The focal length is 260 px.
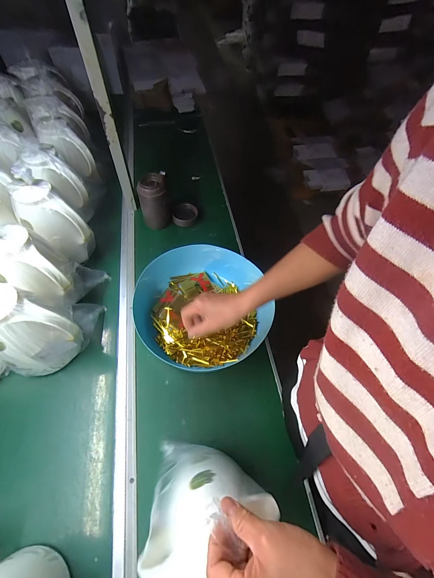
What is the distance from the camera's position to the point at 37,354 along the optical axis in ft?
1.731

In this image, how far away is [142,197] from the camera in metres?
0.769

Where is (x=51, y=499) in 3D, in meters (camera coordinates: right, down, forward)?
(-0.325, 0.414, 0.503)

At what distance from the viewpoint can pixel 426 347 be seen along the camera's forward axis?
6.97 inches

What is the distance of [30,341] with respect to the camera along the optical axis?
498 millimetres

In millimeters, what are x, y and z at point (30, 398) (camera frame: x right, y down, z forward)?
(-435, 256, 597)

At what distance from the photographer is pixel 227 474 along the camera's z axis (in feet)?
1.235

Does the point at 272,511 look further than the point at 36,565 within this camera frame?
No

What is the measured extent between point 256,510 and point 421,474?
21.7 cm

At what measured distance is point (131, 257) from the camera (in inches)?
31.08

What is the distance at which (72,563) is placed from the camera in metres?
0.448

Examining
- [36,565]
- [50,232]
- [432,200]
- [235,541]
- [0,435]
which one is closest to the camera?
[432,200]

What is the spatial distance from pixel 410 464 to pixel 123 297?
689 mm

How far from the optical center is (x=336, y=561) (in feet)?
0.749

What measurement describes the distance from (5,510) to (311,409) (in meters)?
0.614

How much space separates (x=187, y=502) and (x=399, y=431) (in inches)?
11.39

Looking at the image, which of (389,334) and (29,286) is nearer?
(389,334)

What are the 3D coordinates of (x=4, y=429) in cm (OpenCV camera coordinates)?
(-47.1, 31.4, 56.8)

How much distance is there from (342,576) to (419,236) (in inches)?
11.38

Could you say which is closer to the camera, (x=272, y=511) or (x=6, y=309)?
(x=272, y=511)

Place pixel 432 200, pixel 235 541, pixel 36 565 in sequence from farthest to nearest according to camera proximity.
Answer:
pixel 36 565 → pixel 235 541 → pixel 432 200

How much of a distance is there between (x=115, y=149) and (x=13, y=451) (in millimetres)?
803

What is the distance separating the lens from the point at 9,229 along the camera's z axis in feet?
1.820
